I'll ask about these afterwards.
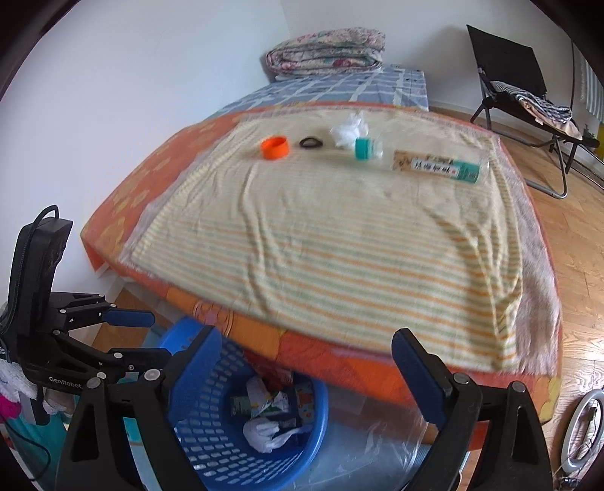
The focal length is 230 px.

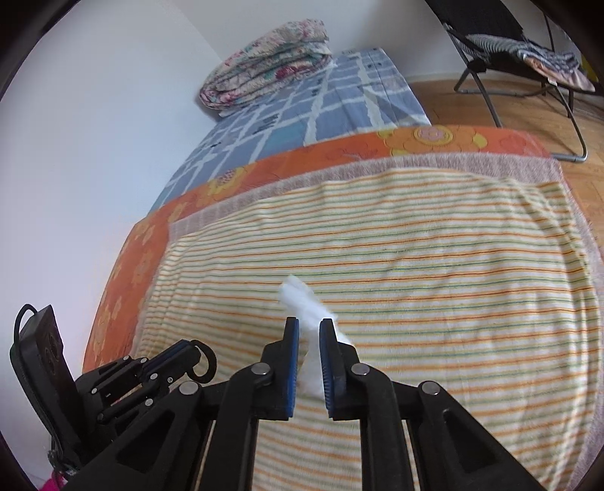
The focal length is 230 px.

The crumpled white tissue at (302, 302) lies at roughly 6.5 inches from the camera.
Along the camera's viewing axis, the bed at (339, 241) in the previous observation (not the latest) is 9.2 inches out.
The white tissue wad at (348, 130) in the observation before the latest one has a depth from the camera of 12.4 inches.
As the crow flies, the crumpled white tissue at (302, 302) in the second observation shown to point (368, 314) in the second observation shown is 2.1 inches.
